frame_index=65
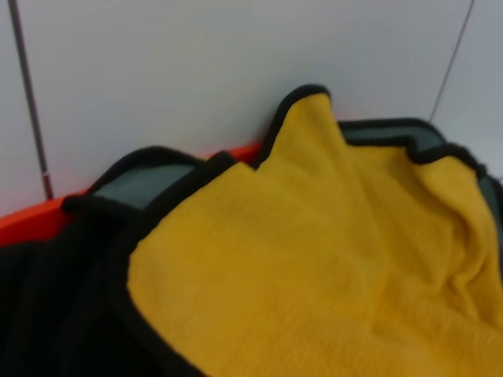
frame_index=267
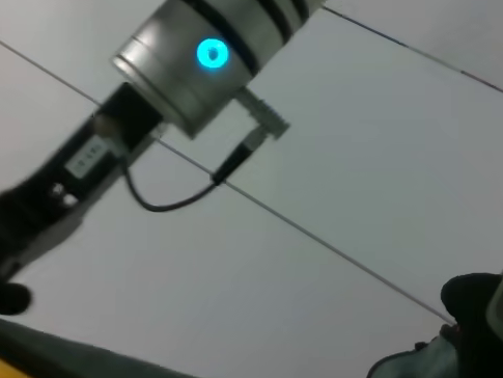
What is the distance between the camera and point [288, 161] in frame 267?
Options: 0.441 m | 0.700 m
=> 0.700 m
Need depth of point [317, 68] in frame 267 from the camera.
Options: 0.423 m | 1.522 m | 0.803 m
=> 0.803 m
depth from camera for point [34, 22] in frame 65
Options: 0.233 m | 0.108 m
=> 0.233 m
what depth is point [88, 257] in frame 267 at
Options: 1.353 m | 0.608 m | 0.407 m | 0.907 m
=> 0.608 m
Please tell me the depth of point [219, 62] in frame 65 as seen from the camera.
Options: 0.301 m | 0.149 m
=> 0.301 m
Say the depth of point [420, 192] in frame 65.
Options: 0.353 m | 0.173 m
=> 0.353 m
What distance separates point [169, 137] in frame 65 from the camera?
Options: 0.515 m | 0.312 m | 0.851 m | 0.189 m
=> 0.312 m
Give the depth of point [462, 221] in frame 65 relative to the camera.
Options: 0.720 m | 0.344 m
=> 0.344 m
